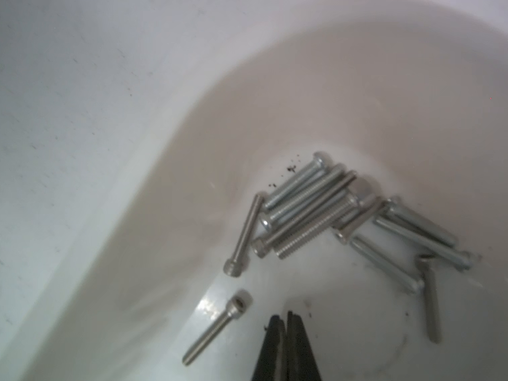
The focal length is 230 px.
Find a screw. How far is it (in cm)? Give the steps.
Location: (235, 307)
Edge pixels: (182, 360), (243, 299)
Size in the image = √((243 − 182)² + (360 − 299)²) = 86 px
Physical size ≈ 3.7 cm
Depth = focal length × physical size ÷ size in the image = 230 × 3.7 ÷ 86 = 9.9 cm
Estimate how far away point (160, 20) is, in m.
0.118
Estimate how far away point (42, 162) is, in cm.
11.4
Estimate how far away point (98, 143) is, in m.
0.114
